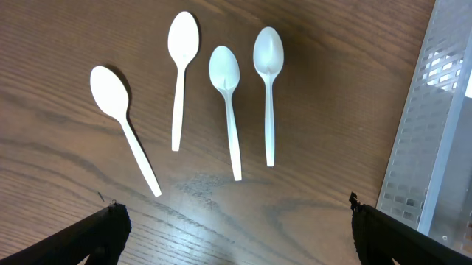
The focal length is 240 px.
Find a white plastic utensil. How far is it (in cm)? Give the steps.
Position in the image: (268, 46)
Opposite edges: (268, 27), (268, 165)
Size in pixels = 165 − 27 = 138 px
Physical size ≈ 17.0 cm
Depth = focal length × physical size ÷ size in pixels = 240 × 17.0 ÷ 138 = 29.6 cm
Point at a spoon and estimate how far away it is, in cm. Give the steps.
Position in the image: (108, 90)
Opposite edges: (96, 66), (160, 194)
Size in pixels = √((160 − 96)² + (194 − 66)²) = 143 px
Physical size ≈ 17.1 cm
Depth = focal length × physical size ÷ size in pixels = 240 × 17.1 ÷ 143 = 28.7 cm
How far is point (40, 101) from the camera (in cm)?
28.8
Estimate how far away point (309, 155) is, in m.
0.294
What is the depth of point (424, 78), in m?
0.281
